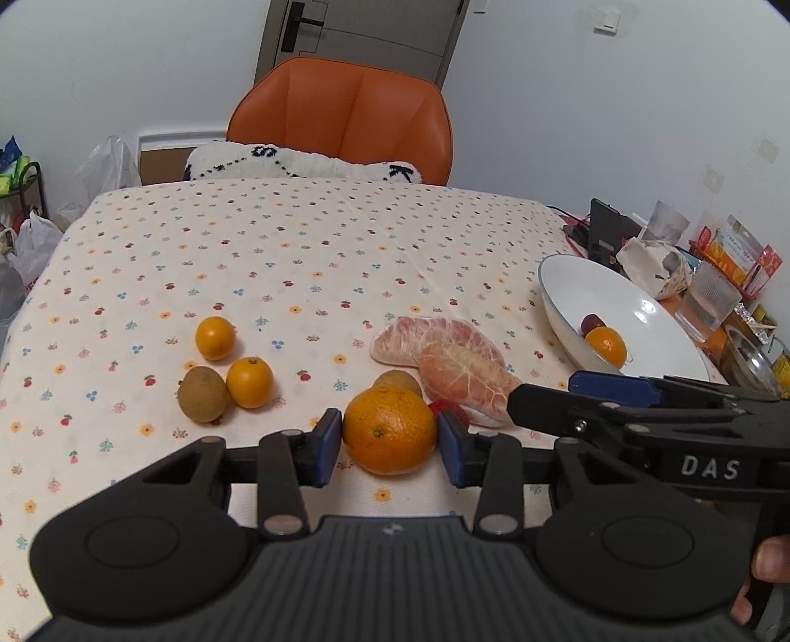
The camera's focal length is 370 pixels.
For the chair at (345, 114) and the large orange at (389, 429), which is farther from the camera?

the chair

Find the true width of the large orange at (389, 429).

4 cm

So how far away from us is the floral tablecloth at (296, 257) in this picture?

29 cm

